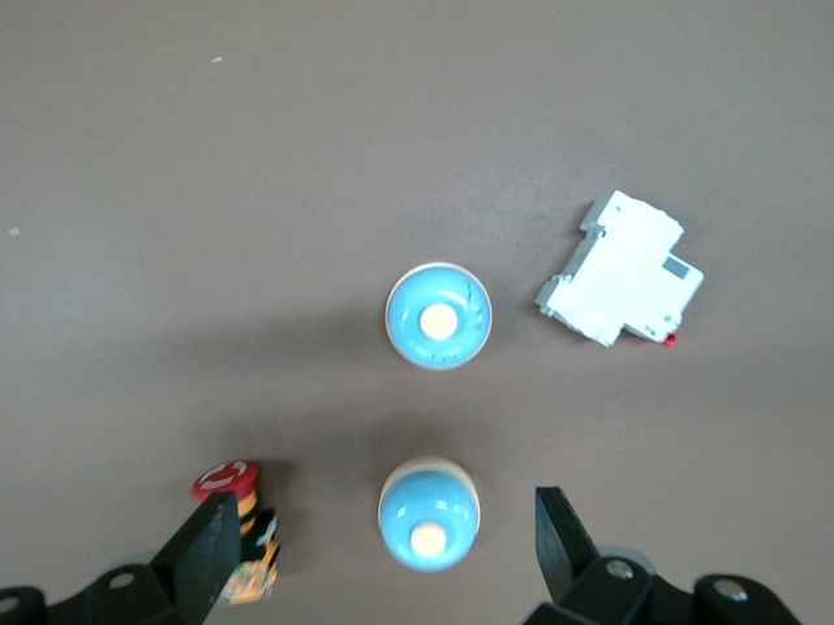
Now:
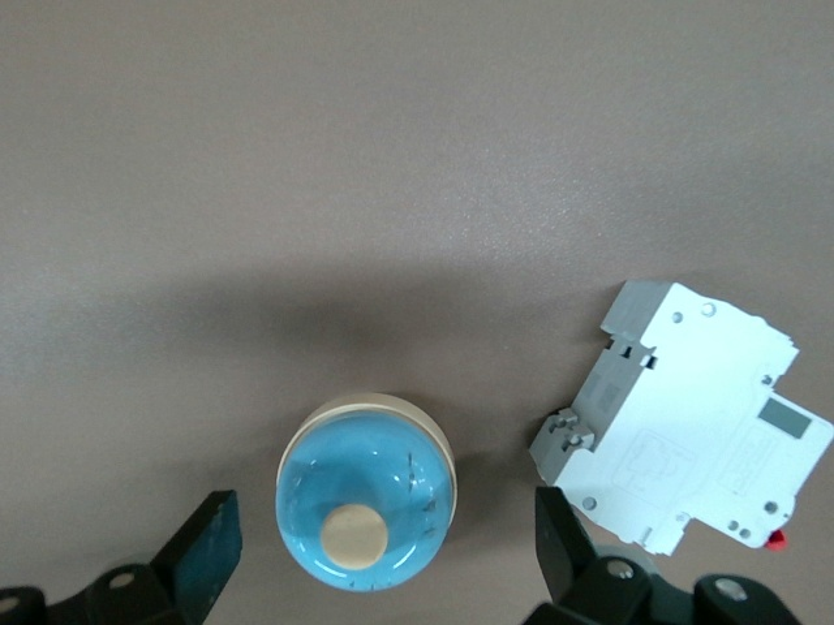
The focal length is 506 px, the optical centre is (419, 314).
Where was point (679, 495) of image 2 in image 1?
[617, 309]
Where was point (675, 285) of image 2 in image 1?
[616, 191]
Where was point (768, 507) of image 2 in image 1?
[666, 318]
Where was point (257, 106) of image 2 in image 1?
[383, 91]
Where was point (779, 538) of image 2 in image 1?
[673, 337]
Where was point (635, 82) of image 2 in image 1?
[603, 84]
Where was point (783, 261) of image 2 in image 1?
[689, 191]
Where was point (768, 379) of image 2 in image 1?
[667, 246]
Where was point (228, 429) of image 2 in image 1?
[355, 282]
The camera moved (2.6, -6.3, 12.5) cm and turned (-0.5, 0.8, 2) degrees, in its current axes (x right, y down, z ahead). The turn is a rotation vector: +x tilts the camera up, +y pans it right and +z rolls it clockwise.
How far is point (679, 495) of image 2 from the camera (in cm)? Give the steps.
In image 1: (617, 309)
Lens distortion: small
With the camera's turn undone = (617, 309) rotated by (0.5, -0.8, -2) degrees = (609, 298)
Shift in y = 298 - 495 = -197 px
Pixels from centre = 298 - 314 = -16 px
Depth = (focal length * move down - pixels from centre * move ahead) / shift = (506 * (-6.3) - (-16) * 12.5) / (-197) = (-3187.8 - (-200)) / (-197) = -2987.8 / (-197) = 15.2 cm
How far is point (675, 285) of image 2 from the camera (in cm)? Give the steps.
In image 1: (616, 191)
Lens distortion: small
With the camera's turn undone = (616, 191) rotated by (0.5, -0.8, -2) degrees = (604, 180)
Shift in y = 180 - 285 = -105 px
Pixels from centre = 180 - 314 = -134 px
Depth = (focal length * move down - pixels from centre * move ahead) / shift = (506 * (-6.3) - (-134) * 12.5) / (-105) = (-3187.8 - (-1675)) / (-105) = -1512.8 / (-105) = 14.4 cm
